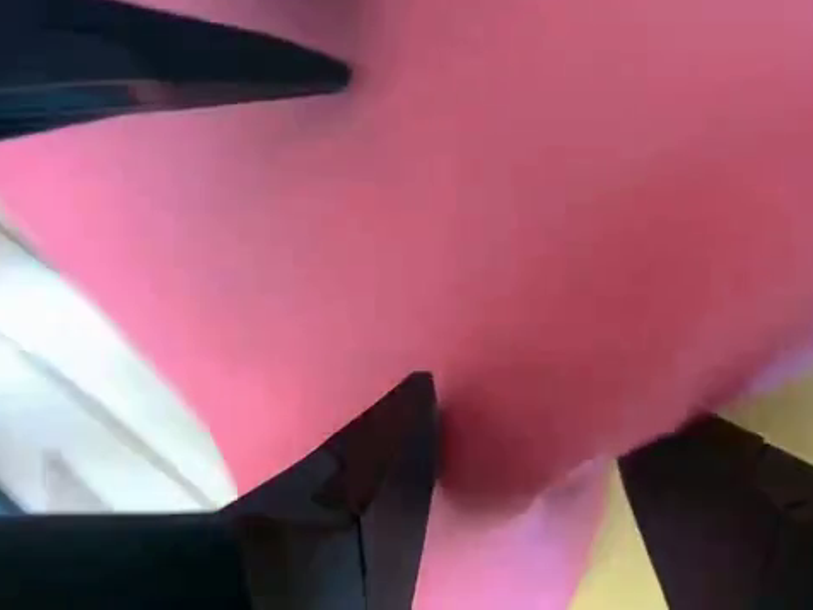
lateral correction for the red sheet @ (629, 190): right
the red sheet vertical displacement from gripper boresight, wrist camera (cm): up 4.0
